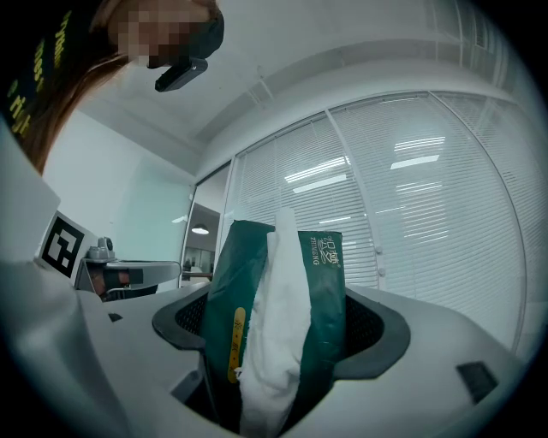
depth at the spot at <193, 134> - 1.98 meters
the spot at <370, 211> depth estimate - 0.55 meters
viewer distance to the spot at <212, 149> - 1.95 meters
the spot at <163, 144> depth (from camera) - 1.64 meters
